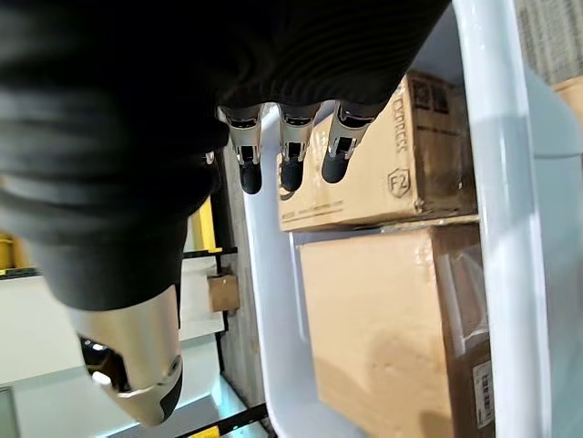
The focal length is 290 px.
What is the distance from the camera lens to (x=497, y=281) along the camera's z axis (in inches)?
6.46

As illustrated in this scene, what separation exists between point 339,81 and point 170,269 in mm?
64

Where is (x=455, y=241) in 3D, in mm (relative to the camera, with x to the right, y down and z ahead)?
(180, 9, 294)

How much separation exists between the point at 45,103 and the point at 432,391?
0.372 m

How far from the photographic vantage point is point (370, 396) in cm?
37.6

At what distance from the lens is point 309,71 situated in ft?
0.233

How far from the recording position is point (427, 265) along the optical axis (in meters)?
0.293

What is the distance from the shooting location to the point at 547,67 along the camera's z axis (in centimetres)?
43.0

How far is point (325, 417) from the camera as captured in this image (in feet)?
1.523

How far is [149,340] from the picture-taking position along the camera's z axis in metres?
0.067

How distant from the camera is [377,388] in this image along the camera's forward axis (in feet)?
1.192

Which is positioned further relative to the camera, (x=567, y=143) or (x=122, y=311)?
(x=567, y=143)

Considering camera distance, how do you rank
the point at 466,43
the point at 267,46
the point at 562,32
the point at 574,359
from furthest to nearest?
the point at 562,32
the point at 574,359
the point at 466,43
the point at 267,46

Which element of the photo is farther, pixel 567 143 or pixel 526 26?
pixel 526 26

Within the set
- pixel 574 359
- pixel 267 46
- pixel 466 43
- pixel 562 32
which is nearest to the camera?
pixel 267 46

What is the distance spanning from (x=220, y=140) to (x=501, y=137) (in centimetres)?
16.9

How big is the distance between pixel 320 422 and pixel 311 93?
1.684 ft

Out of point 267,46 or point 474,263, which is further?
point 474,263

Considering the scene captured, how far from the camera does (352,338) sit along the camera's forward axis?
0.395 m

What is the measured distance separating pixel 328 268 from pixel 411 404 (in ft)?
0.613

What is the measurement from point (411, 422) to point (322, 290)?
188mm

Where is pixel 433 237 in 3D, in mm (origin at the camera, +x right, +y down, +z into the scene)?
(156, 5, 289)

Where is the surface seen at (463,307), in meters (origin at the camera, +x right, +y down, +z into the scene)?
(0.191, 0.077, 0.297)
